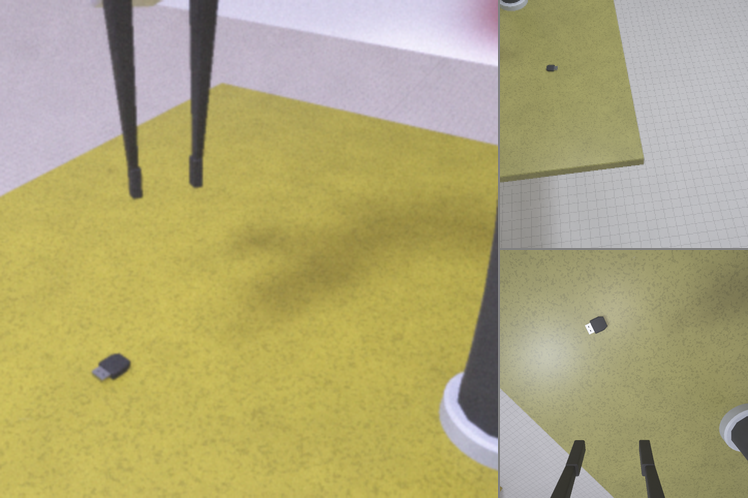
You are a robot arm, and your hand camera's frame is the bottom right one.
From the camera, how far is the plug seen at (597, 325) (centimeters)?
The camera is 26 cm from the plug seen at (597, 325).

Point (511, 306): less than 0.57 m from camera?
yes

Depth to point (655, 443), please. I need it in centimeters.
Approximately 35 cm.

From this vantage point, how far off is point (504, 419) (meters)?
Depth: 1.30 m.

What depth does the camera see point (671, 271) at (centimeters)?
Looks like 25 cm.

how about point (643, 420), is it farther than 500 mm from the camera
no

